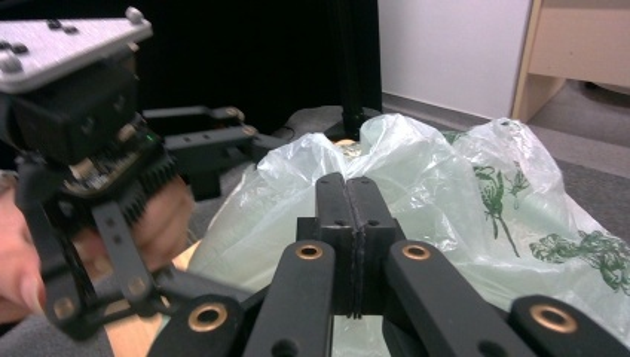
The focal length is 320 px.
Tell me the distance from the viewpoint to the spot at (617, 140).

140 centimetres

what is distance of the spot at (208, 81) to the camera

145 centimetres

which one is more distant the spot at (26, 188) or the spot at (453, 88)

The spot at (453, 88)

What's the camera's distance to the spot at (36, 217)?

14 centimetres

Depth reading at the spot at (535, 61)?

133 centimetres

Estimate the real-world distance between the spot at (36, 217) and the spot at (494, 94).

174 centimetres

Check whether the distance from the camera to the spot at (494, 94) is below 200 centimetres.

Yes

